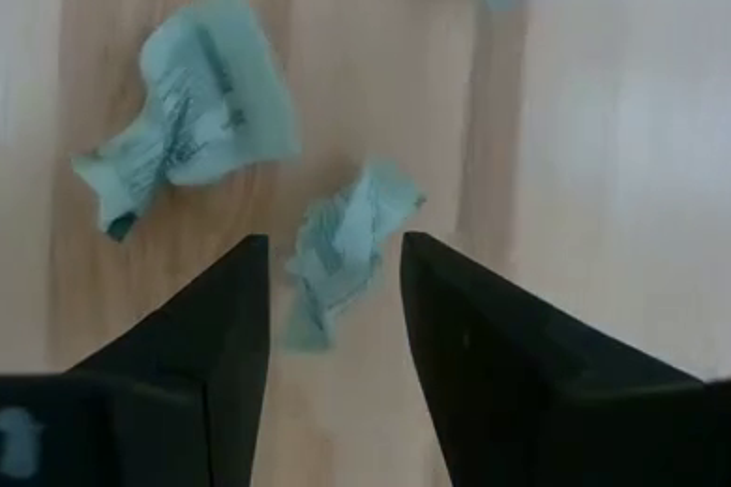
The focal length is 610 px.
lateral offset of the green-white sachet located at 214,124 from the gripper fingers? Lining my fingers up with the green-white sachet located at 214,124 takes a sideways move of 24 mm left.
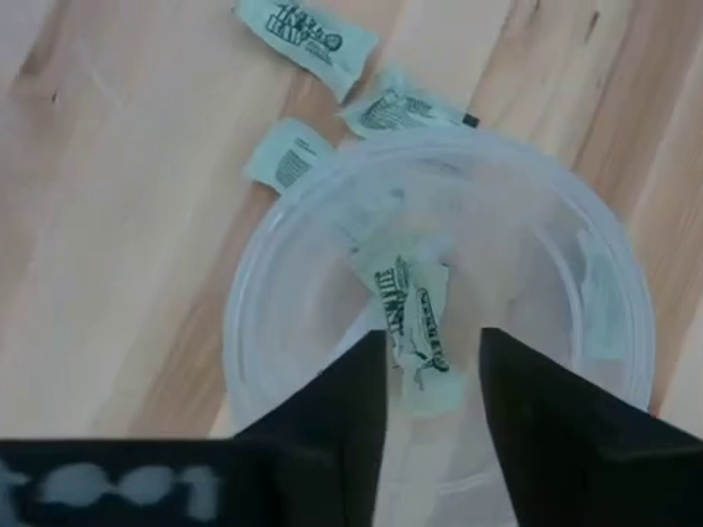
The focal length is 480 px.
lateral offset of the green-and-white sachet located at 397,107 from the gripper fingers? Lining my fingers up with the green-and-white sachet located at 397,107 takes a sideways move of 10 mm left.
